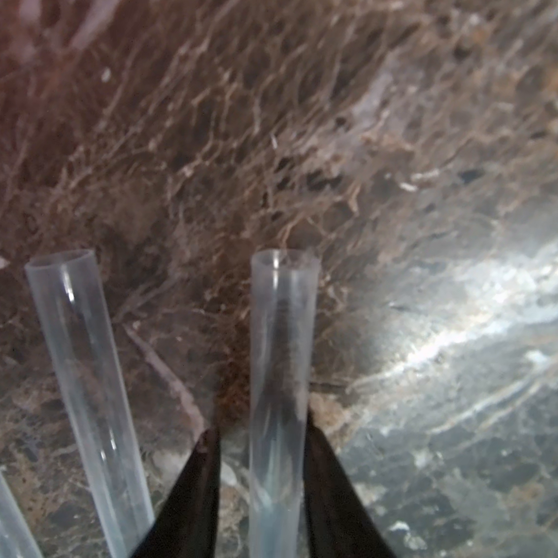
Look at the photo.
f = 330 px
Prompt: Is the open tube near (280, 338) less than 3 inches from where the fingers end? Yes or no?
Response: Yes

